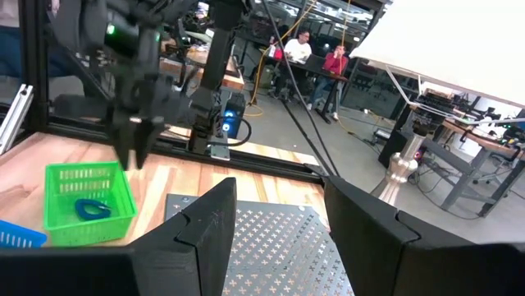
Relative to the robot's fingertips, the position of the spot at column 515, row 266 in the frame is lower.
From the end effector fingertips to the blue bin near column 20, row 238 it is 36.9 cm.
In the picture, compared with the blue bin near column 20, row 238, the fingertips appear higher.
